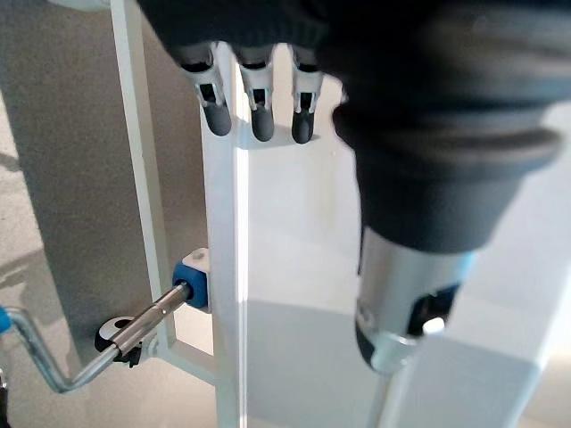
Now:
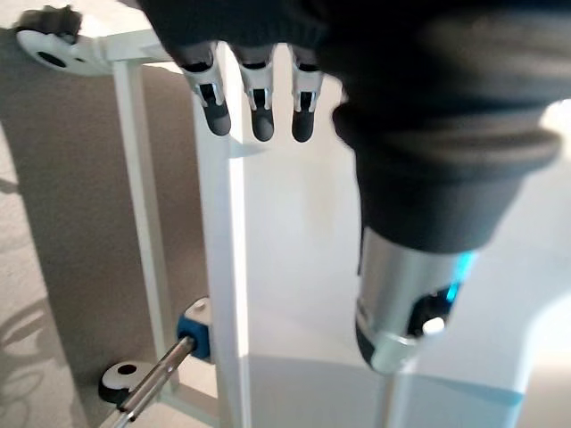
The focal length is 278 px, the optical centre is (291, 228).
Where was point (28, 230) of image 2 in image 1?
[21, 175]
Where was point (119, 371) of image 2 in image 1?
[116, 325]
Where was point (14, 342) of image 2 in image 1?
[8, 287]
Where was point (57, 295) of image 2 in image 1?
[53, 246]
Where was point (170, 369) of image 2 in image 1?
[165, 311]
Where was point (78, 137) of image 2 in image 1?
[74, 81]
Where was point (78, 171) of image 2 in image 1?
[73, 117]
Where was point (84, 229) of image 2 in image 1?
[80, 180]
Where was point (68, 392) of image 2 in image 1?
[64, 342]
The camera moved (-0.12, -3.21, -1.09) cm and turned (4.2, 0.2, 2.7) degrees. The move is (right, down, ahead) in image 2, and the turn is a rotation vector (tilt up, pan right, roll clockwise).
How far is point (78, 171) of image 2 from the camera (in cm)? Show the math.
Same point in image 1: (73, 117)
Lens distortion: small
With the camera's turn undone = (73, 117) rotated by (-4.2, -0.2, -2.7) degrees = (72, 150)
Parallax in y = 150 - 171 = -21 px
Pixels from centre = 150 - 228 = -78 px
Depth = (focal length * move down - pixels from centre * move ahead) / parallax = (278 * (-3.21) - (-78) * (-1.09)) / (-21) = (-892.38 - 85.02) / (-21) = -977.4 / (-21) = 46.5 cm
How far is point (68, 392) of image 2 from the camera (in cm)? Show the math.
Same point in image 1: (64, 342)
Lens distortion: small
With the camera's turn undone = (64, 342) rotated by (-4.2, -0.2, -2.7) degrees = (61, 378)
Parallax in y = 378 - 392 = -14 px
Pixels from centre = 378 - 228 = 150 px
Depth = (focal length * move down - pixels from centre * move ahead) / parallax = (278 * (-3.21) - 150 * (-1.09)) / (-14) = (-892.38 - (-163.5)) / (-14) = -728.88 / (-14) = 52.1 cm
